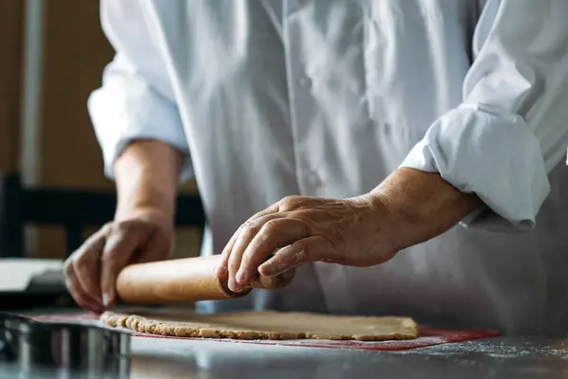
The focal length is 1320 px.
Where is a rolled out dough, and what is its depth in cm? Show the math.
Location: (265, 325)
Opposite edges: (100, 316), (416, 328)
Size in pixels = √((416 - 100)² + (328 - 316)²) = 316 px
True size ≈ 28.3 cm
Depth = focal length × true size / size in pixels = 1320 × 28.3 / 316 = 118.2 cm
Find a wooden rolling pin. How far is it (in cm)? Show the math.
Location: (185, 281)
Opposite edges: (116, 283), (292, 278)
Size in pixels = √((292 - 116)² + (283 - 278)²) = 176 px
True size ≈ 16.5 cm
Depth = focal length × true size / size in pixels = 1320 × 16.5 / 176 = 123.8 cm
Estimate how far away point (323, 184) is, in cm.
137.5
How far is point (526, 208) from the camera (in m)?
1.177
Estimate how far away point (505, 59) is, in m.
1.210
